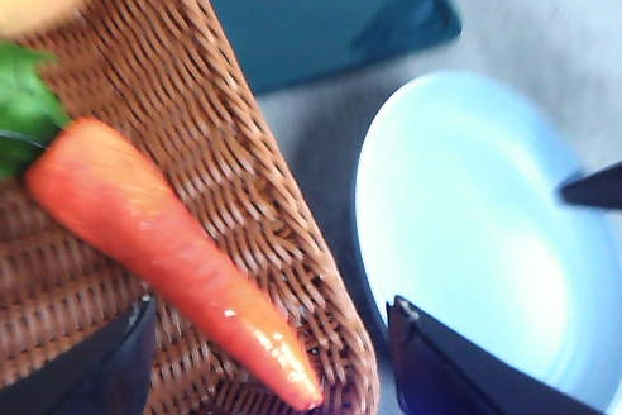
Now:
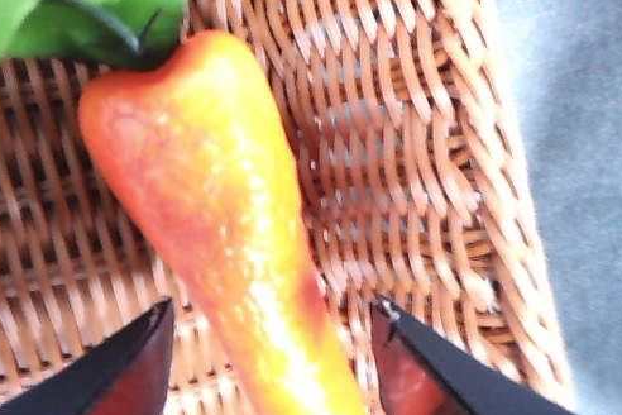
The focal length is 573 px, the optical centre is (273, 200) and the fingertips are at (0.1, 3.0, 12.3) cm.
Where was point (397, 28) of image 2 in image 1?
[194, 85]
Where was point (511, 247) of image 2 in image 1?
[280, 181]
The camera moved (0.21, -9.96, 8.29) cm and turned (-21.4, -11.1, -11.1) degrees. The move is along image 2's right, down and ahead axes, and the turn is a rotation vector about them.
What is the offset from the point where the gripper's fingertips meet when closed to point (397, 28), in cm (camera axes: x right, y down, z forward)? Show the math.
Match in image 1: (194, 85)
Lens distortion: small
Without the rotation = (194, 85) rotated by (21.4, 11.1, 11.1) degrees = (353, -171)
Shift in y = -171 - 28 = -199 px
Pixels from centre = -171 - 200 = -371 px
Depth = (focal length * move down - pixels from centre * move ahead) / shift = (573 * (-9.96) - (-371) * 8.29) / (-199) = (-5707.08 - (-3075.59)) / (-199) = -2631.49 / (-199) = 13.2 cm
Right of the camera = (x - centre x) * depth / focal length = (397 - 273) * 13.2 / 573 = 2.9 cm
Down from the camera = (y - centre y) * depth / focal length = (28 - 200) * 13.2 / 573 = -4.0 cm
From the fingertips = (right, down, depth) - fingertips = (2.9, -4.0, 13.2) - (0.1, 3.0, 12.3) = (2.8, -7.0, 0.9) cm
Between the fingers? no
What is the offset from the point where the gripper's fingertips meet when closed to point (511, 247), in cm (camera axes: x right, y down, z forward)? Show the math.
Match in image 1: (280, 181)
Lens distortion: small
Without the rotation = (280, 181) rotated by (21.4, 11.1, 11.1) degrees = (426, -36)
Shift in y = -36 - 247 = -283 px
Pixels from centre = -36 - 200 = -236 px
Depth = (focal length * move down - pixels from centre * move ahead) / shift = (573 * (-9.96) - (-236) * 8.29) / (-283) = (-5707.08 - (-1956.44)) / (-283) = -3750.64 / (-283) = 13.3 cm
Right of the camera = (x - centre x) * depth / focal length = (511 - 273) * 13.3 / 573 = 5.5 cm
Down from the camera = (y - centre y) * depth / focal length = (247 - 200) * 13.3 / 573 = 1.1 cm
From the fingertips = (right, down, depth) - fingertips = (5.5, 1.1, 13.3) - (0.1, 3.0, 12.3) = (5.4, -1.9, 1.0) cm
Between the fingers? no
